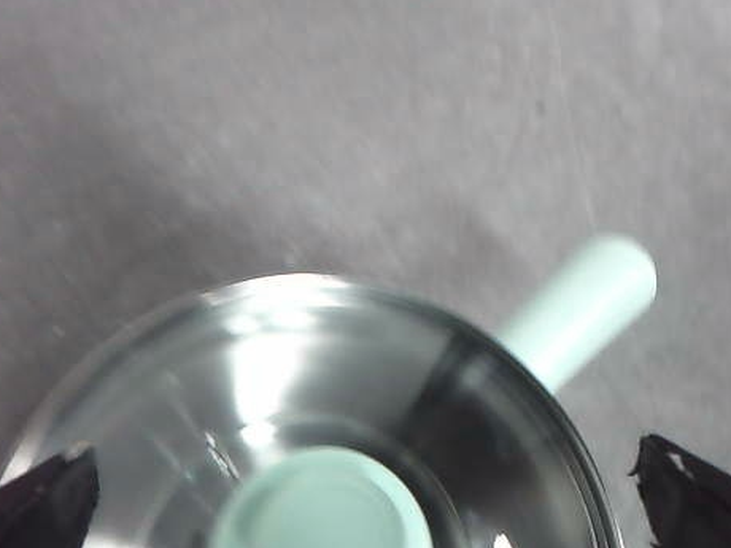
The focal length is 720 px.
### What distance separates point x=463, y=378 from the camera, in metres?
Depth: 0.216 m.

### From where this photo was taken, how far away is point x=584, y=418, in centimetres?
Around 35.6 cm.

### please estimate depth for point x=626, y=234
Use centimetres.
Somewhere near 40.7 cm.

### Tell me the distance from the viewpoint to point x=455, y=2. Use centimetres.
It's 47.3 cm away.

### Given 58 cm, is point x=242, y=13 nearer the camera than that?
yes

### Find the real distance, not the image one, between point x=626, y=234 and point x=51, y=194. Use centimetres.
Roughly 31.1 cm in a straight line.

